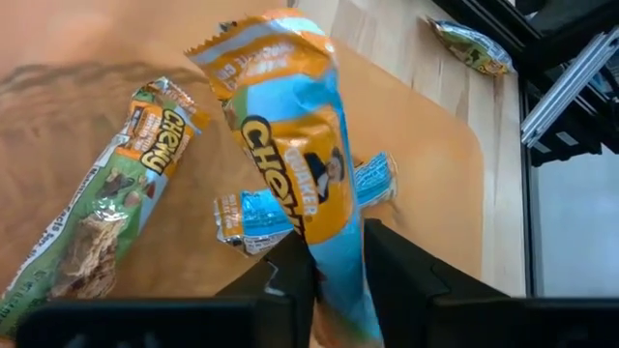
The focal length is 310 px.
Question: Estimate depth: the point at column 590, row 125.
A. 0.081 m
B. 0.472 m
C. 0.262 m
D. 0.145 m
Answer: B

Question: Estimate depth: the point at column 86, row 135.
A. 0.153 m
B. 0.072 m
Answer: A

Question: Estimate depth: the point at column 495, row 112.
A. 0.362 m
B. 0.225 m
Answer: A

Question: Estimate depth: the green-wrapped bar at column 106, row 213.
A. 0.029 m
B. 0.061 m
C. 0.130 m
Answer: C

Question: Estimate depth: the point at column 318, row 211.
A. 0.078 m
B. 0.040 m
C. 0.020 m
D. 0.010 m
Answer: A

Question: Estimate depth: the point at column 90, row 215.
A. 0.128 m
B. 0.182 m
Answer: A

